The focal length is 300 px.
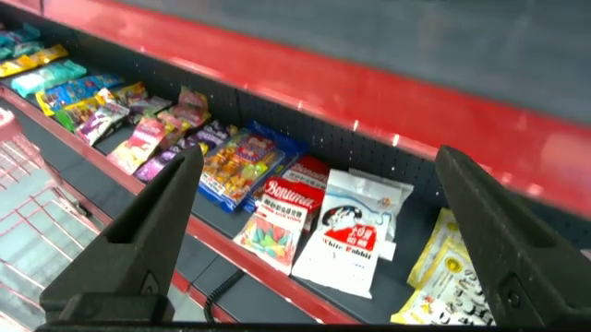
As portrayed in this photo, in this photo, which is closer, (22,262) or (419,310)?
(419,310)

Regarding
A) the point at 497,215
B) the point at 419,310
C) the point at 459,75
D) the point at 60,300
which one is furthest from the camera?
the point at 419,310

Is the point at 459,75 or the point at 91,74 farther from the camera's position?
the point at 91,74

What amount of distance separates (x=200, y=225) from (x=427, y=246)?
43.6 centimetres

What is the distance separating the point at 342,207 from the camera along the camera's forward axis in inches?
22.65

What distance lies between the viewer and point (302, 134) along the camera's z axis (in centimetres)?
73.1

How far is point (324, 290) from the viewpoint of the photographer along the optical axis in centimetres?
51.1

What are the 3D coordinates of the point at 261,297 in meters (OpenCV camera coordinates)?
(-0.100, 0.381, 0.899)

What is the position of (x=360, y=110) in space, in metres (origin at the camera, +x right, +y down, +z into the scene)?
(0.045, -0.040, 0.210)

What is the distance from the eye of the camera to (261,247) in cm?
56.3

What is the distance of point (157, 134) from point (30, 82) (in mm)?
597

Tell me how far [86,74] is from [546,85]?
1.304m

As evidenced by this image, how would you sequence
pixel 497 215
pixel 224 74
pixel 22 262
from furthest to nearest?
pixel 22 262
pixel 224 74
pixel 497 215

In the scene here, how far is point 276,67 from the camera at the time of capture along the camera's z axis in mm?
237

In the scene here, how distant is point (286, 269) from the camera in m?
0.537

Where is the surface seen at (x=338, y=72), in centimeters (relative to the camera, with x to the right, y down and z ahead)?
(3.0, -6.7, 21.1)

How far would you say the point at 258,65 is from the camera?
0.805 feet

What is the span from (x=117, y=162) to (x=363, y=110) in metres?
0.724

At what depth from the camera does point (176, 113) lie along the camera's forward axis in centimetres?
85.4

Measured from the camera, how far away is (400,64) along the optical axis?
19.1 centimetres

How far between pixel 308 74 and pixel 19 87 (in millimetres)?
1204

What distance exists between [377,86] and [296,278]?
0.418 m

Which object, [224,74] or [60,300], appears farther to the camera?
[224,74]
